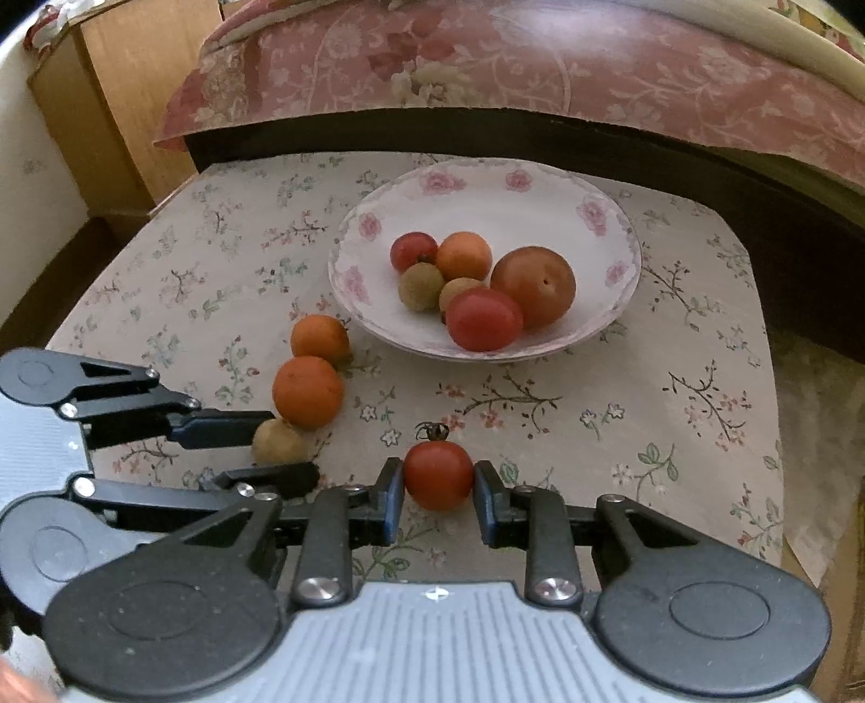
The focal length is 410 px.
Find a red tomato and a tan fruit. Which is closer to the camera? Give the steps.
Red tomato: at (438, 475), depth ≈ 13.5 cm
Tan fruit: at (279, 441), depth ≈ 17.4 cm
Compare the depths: 13.5 < 17.4
Closer: red tomato
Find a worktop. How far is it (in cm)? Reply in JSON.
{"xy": [676, 325], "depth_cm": 20.8}
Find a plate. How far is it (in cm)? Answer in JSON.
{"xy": [611, 238], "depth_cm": 22.0}
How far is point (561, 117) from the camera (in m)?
0.266
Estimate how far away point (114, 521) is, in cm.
9.1
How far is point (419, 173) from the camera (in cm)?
26.8
